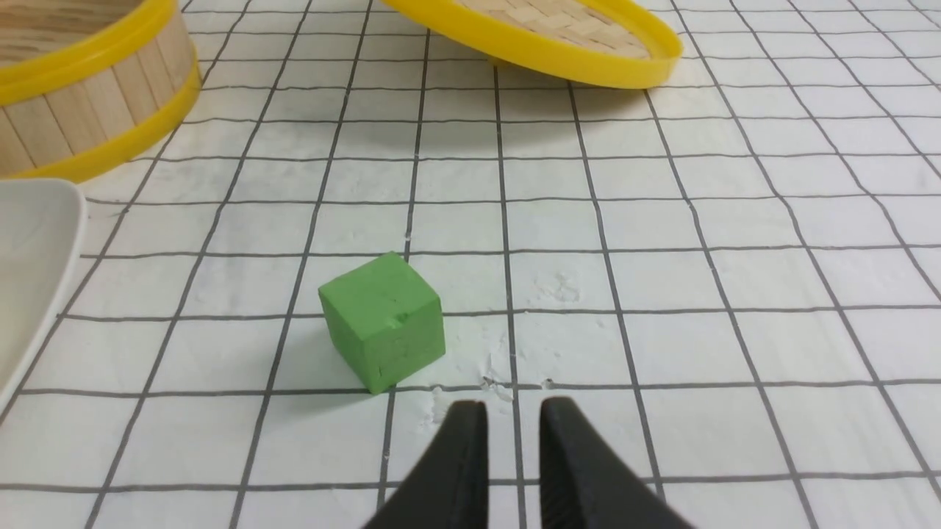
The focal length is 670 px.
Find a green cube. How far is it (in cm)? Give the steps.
Position in the image: (380, 302)
Opposite edges: (356, 269), (415, 371)
Apparent span = sqrt((415 - 356)^2 + (371 - 269)^2) = 118 px
Real span ≈ 4.6 cm
Depth = focal length * real span / apparent span = 670 * 4.6 / 118 = 26.1 cm
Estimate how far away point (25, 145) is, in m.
0.335
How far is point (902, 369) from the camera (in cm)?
26.9
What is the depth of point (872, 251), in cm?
32.1
